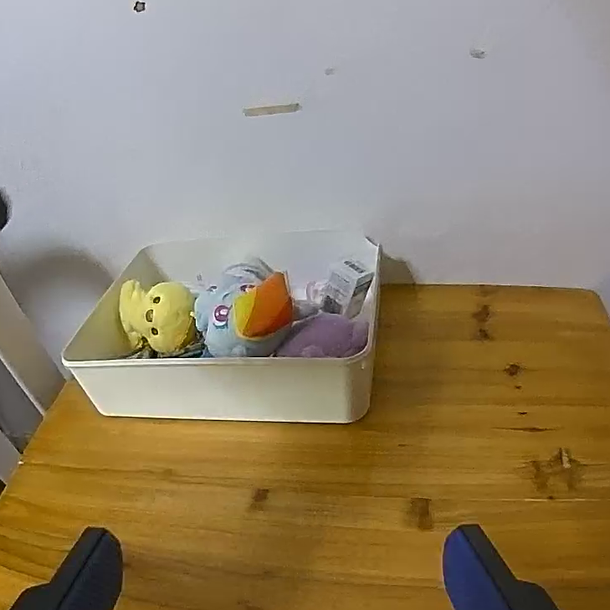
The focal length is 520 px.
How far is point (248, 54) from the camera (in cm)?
48.7
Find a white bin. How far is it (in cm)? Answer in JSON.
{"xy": [269, 388], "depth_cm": 45.0}
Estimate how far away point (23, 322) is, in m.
0.558
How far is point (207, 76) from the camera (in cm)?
51.1
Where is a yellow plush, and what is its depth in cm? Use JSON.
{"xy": [158, 316], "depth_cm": 49.8}
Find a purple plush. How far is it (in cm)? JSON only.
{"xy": [320, 335], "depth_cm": 45.3}
